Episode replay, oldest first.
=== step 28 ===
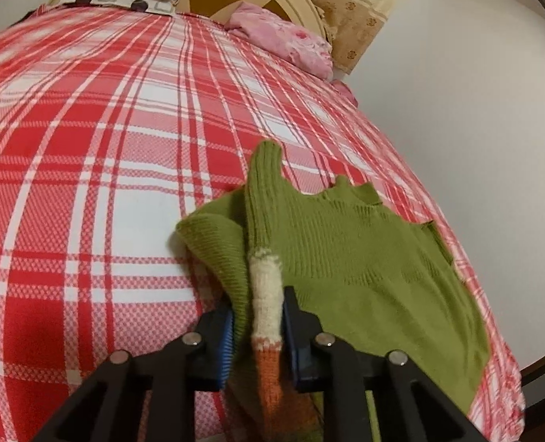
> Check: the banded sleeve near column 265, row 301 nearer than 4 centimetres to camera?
no
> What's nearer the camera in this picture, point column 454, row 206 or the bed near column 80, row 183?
the bed near column 80, row 183
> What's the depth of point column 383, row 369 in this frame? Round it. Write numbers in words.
six centimetres
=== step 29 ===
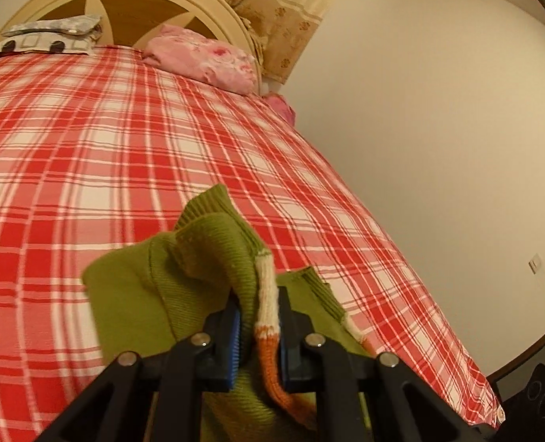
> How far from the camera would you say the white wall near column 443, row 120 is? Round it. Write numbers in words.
one hundred five centimetres
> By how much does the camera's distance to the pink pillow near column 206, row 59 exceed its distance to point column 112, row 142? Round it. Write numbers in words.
fifty-six centimetres
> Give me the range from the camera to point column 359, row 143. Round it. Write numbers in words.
one hundred forty-nine centimetres
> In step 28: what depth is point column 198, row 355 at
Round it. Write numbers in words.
seven centimetres
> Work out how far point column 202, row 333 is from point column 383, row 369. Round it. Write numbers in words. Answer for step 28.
six centimetres
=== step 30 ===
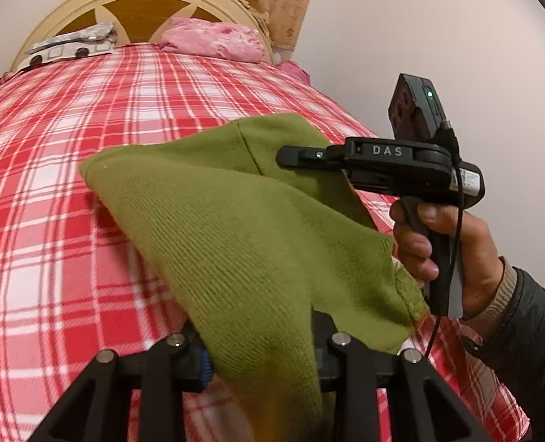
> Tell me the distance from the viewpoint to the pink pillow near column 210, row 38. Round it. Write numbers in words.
ninety-five centimetres
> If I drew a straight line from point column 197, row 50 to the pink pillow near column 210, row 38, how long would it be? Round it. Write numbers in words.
eleven centimetres
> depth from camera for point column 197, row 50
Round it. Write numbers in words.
ninety-three centimetres
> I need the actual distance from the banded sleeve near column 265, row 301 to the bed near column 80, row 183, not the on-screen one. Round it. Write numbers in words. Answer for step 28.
twelve centimetres
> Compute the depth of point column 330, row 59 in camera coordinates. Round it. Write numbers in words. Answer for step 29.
one hundred fifty-five centimetres
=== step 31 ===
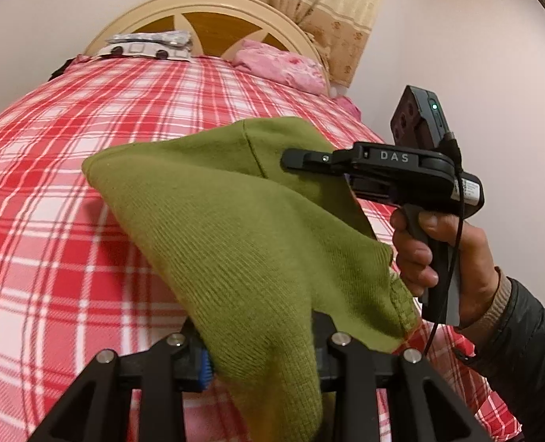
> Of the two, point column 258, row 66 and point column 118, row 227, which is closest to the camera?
point column 118, row 227
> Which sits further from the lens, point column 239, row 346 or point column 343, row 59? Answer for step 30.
point column 343, row 59
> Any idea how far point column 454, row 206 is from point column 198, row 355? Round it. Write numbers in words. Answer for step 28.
one hundred fifty-eight centimetres
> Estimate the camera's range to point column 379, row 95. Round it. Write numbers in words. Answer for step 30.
one hundred forty-one centimetres
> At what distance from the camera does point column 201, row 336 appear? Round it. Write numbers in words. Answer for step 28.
seven centimetres
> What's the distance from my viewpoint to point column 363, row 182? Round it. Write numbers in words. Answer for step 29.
one hundred forty-seven centimetres
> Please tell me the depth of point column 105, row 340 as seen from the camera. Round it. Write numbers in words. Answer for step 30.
thirteen centimetres
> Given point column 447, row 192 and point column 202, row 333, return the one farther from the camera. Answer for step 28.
point column 447, row 192
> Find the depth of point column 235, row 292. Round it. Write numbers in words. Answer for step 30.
eight centimetres
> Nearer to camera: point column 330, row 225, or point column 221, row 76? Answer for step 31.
point column 330, row 225
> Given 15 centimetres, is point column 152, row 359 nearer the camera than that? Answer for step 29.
yes
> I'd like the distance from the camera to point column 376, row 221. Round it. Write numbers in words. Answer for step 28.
twenty-two centimetres
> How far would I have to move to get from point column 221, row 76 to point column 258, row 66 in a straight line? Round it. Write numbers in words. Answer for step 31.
thirty-seven centimetres
